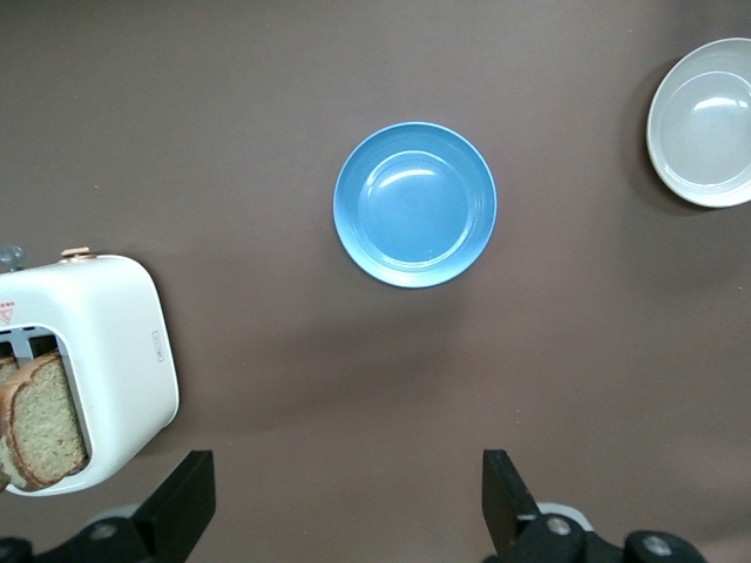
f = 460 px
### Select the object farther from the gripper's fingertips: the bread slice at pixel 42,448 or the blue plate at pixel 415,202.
blue plate

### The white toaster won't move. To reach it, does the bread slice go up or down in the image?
up

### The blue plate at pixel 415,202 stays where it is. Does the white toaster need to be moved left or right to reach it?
right

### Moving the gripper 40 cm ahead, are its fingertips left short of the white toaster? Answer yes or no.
no

